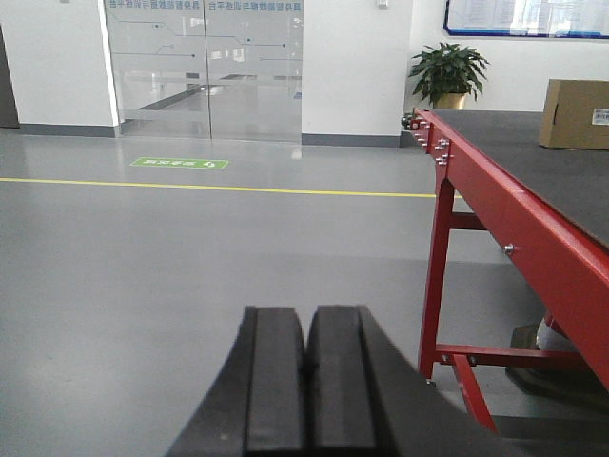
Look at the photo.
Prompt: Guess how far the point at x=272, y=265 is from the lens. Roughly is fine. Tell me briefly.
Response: It's about 212 cm away.

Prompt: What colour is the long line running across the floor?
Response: The long line across the floor is yellow.

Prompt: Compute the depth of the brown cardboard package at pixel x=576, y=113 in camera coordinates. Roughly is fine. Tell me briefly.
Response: 95 cm, roughly.

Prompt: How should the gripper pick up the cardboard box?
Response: Grip it gently on two opposite sides and lift it straight up, without squeezing hard enough to crush the cardboard.

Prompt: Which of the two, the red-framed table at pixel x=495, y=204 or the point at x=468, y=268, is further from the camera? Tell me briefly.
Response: Farther: the point at x=468, y=268

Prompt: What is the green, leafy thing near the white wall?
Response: It is a potted plant.

